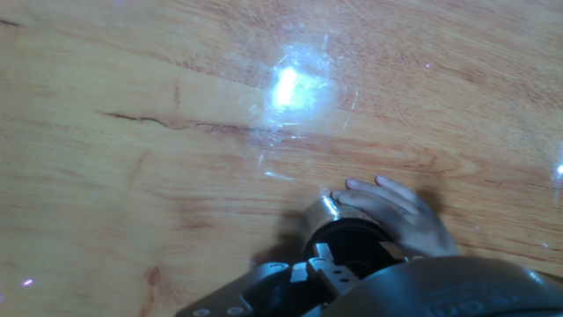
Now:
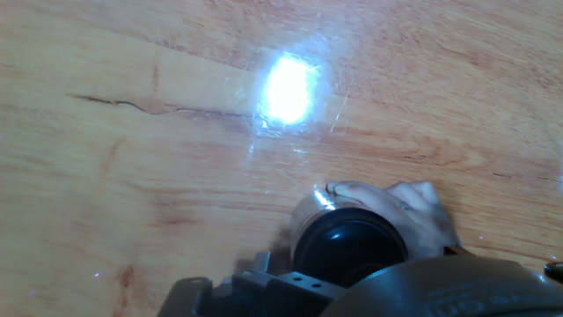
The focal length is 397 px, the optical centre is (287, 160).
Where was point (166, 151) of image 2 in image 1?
[187, 162]
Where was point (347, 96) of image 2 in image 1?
[351, 111]
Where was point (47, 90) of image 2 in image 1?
[77, 108]
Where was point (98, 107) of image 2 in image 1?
[125, 123]
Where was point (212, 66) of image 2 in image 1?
[228, 84]
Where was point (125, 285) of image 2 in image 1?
[152, 283]
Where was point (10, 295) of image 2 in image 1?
[48, 294]
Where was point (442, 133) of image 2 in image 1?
[439, 144]
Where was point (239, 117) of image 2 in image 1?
[253, 131]
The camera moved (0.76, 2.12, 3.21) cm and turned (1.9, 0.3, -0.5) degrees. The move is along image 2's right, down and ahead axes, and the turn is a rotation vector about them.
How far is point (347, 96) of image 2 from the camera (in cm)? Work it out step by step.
Match in image 1: (351, 111)
Lens distortion: small
Corrected for the turn = (351, 111) rotated by (-1.9, -0.3, 0.5) degrees = (349, 125)
Parallax in y = 125 - 96 = 29 px
Pixels from centre = 125 - 160 = -35 px
Depth = (focal length · move down - pixels from centre · move ahead) / parallax = (397 · 2.12 - (-35) · 3.21) / 29 = (841.64 - (-112.35)) / 29 = 953.99 / 29 = 32.9 cm
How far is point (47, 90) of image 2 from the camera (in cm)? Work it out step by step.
Match in image 1: (77, 108)
Lens distortion: small
Corrected for the turn = (77, 108) rotated by (-1.9, -0.3, 0.5) degrees = (76, 119)
Parallax in x = 76 - 47 = 29 px
Pixels from centre = 76 - 287 = -211 px
Depth = (focal length · move right - pixels from centre · move ahead) / parallax = (397 · 0.76 - (-211) · 3.21) / 29 = (301.72 - (-677.31)) / 29 = 979.03 / 29 = 33.8 cm
